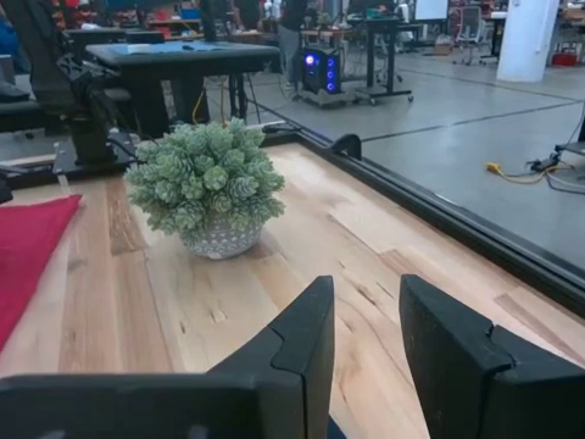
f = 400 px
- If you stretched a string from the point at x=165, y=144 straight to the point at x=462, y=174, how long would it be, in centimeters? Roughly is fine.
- Somewhere around 268 cm.
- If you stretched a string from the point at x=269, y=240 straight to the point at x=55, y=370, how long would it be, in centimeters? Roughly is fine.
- Somewhere around 24 cm.
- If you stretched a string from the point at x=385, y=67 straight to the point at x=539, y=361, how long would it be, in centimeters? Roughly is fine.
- Somewhere around 536 cm.
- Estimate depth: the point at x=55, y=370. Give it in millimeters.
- The point at x=55, y=370 sits about 316 mm away.
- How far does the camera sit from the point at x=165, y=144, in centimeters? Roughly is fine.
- It's roughly 38 cm from the lens.
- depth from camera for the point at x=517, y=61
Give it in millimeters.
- 4611 mm from the camera.
